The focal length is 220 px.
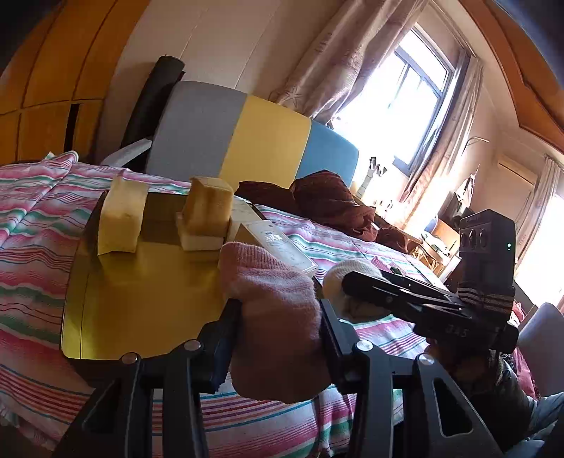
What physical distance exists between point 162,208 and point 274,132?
2.805 ft

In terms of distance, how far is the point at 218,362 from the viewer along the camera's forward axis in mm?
71

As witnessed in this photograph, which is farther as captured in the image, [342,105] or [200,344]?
[342,105]

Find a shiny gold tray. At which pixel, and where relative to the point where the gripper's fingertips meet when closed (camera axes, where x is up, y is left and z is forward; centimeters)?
(141,299), offset (-2.4, 15.0, 7.0)

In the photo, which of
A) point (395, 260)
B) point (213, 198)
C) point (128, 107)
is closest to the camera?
point (213, 198)

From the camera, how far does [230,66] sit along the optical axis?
911mm

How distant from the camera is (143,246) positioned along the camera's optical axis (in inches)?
10.52

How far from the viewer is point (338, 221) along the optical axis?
2.049ft

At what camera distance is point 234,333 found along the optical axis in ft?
0.31

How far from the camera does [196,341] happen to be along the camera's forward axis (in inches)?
2.98

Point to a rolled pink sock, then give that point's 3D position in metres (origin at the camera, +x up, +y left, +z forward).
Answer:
[275,310], at (-0.029, 0.001, 0.096)

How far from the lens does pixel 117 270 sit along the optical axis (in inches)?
8.42

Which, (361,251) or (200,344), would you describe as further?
(361,251)

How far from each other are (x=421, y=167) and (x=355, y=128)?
0.74 m

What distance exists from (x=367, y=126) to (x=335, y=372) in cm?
180.0

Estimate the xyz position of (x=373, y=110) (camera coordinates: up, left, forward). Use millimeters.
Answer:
(1072, -752, 1335)

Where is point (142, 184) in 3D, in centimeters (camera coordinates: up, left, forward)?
(8.7, 18.9, 25.2)

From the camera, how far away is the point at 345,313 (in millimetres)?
162

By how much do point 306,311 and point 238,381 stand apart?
0.05m
